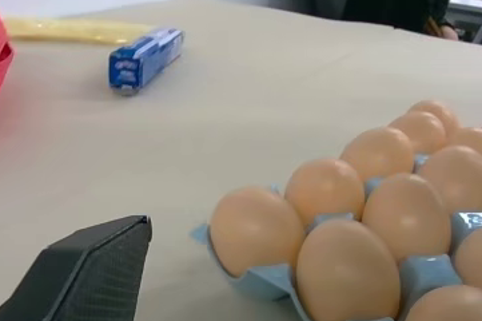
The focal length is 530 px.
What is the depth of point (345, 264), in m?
0.183
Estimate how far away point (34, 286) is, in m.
0.069
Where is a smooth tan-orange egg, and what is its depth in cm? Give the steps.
Pixel: (255, 228)
Opposite edges: (212, 239), (299, 219)
Size in pixels = sqrt((299 - 212)^2 + (239 - 219)^2) = 89 px
Actual size: about 3.5 cm
Depth = focal length * actual size / size in pixels = 530 * 3.5 / 89 = 20.8 cm
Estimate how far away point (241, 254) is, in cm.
20.0
